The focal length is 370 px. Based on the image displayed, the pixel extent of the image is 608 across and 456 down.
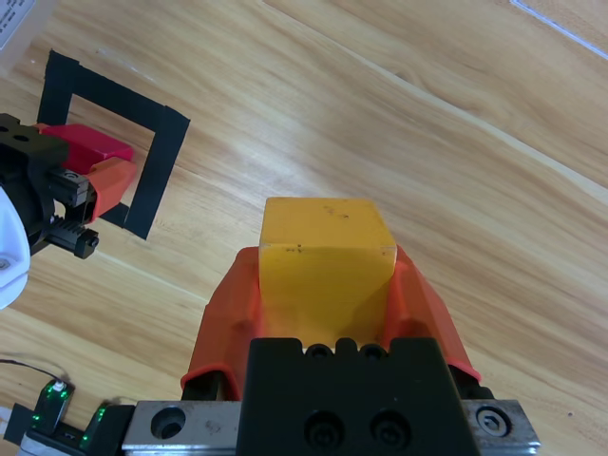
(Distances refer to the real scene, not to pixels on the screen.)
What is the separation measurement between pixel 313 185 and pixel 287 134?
4.0 cm

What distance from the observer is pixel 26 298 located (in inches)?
12.60

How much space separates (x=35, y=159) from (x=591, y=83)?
0.32 meters

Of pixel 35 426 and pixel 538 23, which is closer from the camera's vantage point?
pixel 538 23

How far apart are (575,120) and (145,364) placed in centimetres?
38.9

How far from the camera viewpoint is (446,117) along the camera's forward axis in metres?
0.25

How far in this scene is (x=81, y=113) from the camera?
262 millimetres

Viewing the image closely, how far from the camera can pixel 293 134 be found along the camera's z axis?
25.9 centimetres

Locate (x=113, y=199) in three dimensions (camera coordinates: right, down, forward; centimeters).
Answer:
(-11.8, -2.3, 23.0)

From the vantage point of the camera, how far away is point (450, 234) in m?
0.28

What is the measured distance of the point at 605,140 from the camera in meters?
0.25

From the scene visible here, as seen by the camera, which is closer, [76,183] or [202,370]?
[202,370]

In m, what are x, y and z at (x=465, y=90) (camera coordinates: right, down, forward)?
(0.106, -0.095, 0.242)

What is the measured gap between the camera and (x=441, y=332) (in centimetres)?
9.6

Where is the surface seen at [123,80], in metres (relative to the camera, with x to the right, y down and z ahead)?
(-0.124, -0.107, 0.253)

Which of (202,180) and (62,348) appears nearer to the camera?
(202,180)

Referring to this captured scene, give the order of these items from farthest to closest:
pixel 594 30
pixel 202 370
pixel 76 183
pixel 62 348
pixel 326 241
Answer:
pixel 62 348 > pixel 594 30 > pixel 76 183 > pixel 326 241 > pixel 202 370

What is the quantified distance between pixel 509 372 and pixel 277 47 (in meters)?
0.32

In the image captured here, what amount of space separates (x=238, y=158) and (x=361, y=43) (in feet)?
0.37

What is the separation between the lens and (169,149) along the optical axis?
268 millimetres

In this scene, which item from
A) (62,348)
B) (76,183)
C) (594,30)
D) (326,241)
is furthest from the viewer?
(62,348)

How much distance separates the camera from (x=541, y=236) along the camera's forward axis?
0.27 meters

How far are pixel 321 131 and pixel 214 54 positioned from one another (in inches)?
3.41
